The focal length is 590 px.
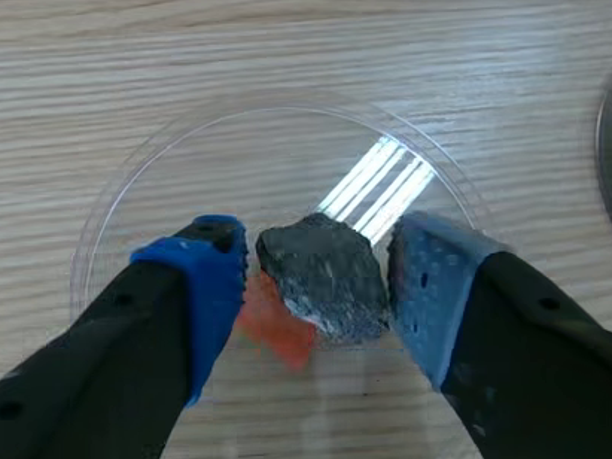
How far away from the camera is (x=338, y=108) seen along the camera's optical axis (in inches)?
5.64

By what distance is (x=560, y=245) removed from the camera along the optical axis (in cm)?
13.9

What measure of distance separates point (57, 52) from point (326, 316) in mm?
91

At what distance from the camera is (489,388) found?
108 mm

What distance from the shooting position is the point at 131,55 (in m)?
0.142

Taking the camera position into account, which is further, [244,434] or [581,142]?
[581,142]

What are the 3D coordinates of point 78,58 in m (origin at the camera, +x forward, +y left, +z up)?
(0.140, 0.056, 0.042)

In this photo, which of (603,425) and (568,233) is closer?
(603,425)

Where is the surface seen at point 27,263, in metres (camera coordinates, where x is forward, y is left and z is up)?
(0.128, 0.063, -0.008)

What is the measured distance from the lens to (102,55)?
0.141 m

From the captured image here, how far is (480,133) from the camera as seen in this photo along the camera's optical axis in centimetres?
14.5

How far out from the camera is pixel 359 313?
134 millimetres

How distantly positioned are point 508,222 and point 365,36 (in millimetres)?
57

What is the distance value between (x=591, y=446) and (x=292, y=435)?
2.38 inches

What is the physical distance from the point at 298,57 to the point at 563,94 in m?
0.066

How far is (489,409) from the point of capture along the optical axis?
0.108 m

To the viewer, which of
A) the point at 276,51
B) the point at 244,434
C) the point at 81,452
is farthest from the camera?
the point at 276,51

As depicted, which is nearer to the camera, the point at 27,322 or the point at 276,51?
the point at 27,322

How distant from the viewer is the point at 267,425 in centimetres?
12.4

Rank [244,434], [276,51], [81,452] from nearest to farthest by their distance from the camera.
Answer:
1. [81,452]
2. [244,434]
3. [276,51]

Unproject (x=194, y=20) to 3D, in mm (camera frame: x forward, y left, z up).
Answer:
(146, 28, 52)
